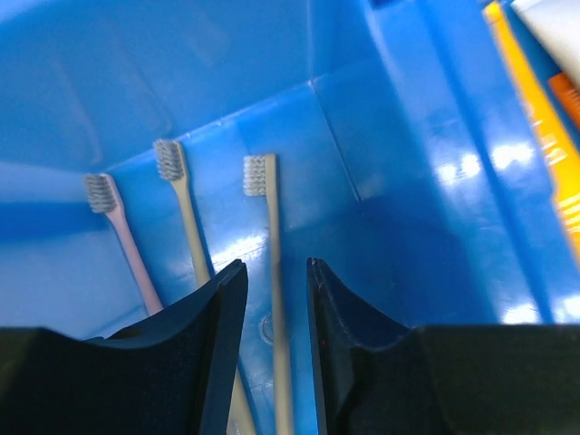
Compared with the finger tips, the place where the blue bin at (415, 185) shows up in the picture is higher.
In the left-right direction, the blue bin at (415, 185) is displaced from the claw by 3 cm to the right.
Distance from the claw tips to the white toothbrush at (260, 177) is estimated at 5 cm.
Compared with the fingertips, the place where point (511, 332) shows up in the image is lower.
